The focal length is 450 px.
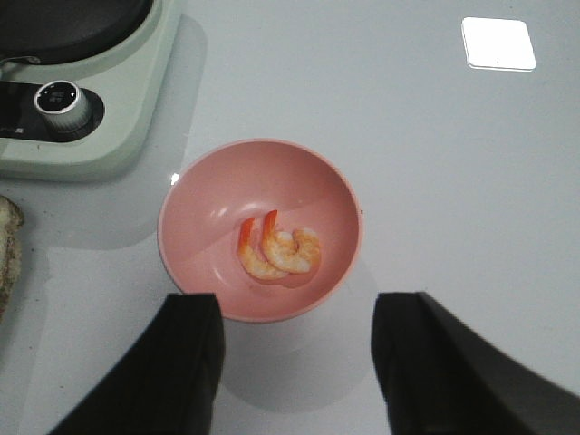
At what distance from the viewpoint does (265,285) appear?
0.330 m

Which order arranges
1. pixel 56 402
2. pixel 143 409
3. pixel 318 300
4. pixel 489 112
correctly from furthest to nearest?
1. pixel 489 112
2. pixel 56 402
3. pixel 318 300
4. pixel 143 409

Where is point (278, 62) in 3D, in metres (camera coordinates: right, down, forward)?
(-0.008, -0.144, 0.445)

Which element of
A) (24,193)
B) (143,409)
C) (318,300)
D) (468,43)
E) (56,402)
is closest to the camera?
(143,409)

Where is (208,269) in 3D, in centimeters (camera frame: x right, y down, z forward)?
(-5.8, 4.6, 32.9)

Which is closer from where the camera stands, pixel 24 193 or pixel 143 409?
pixel 143 409

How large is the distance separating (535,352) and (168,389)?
0.321 meters

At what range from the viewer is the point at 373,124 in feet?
1.350

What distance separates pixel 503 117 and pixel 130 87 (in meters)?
0.330

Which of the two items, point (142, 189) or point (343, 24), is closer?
point (142, 189)

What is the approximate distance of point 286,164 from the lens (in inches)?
13.43

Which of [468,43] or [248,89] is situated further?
[468,43]

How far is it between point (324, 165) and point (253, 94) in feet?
0.459

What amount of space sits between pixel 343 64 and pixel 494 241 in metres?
0.219

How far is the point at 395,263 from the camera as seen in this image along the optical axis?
0.349m

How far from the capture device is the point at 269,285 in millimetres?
330

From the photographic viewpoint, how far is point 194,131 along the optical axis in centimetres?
40.4

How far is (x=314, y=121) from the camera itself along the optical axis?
0.412 meters

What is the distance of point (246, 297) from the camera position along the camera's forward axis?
1.065 ft

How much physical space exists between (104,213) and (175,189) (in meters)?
0.091

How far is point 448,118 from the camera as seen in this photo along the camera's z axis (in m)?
0.416

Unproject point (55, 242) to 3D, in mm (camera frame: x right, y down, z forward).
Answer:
(-181, 28, 352)

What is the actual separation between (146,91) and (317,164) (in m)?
0.146
